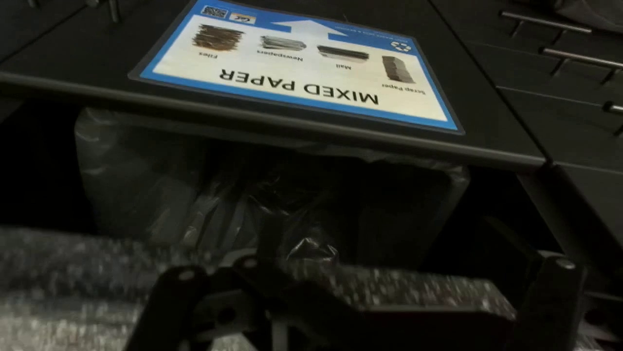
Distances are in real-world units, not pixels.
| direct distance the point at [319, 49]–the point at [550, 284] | 32 cm. |
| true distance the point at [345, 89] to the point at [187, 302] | 26 cm. |
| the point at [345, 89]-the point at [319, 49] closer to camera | The point at [345, 89]. |
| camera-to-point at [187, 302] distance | 9 cm. |
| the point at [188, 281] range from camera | 10 cm. |
